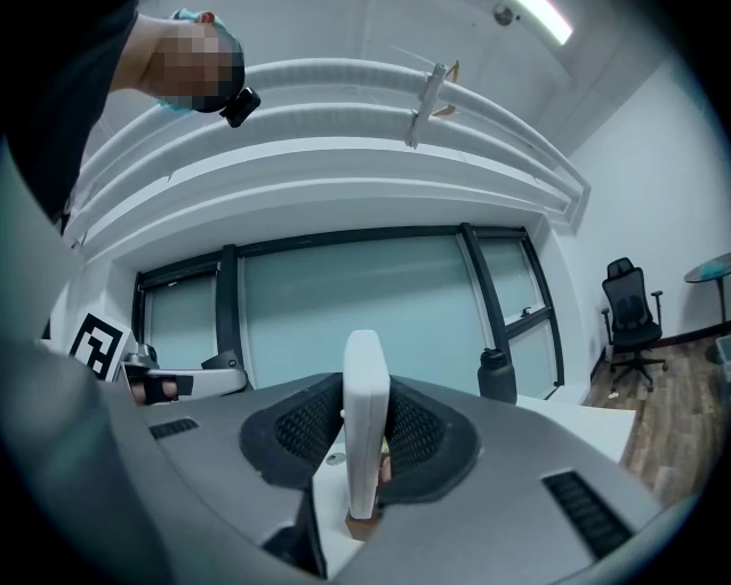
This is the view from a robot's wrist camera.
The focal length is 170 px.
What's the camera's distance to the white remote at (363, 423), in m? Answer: approximately 0.083 m
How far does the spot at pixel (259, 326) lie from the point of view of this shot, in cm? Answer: approximately 90.3 cm
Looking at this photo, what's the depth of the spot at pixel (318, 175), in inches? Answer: approximately 32.3 in
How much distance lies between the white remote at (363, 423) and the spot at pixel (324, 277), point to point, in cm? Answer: approximately 98.5 cm
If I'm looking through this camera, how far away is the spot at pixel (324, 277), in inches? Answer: approximately 40.4 in
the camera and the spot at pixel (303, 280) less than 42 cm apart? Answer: no
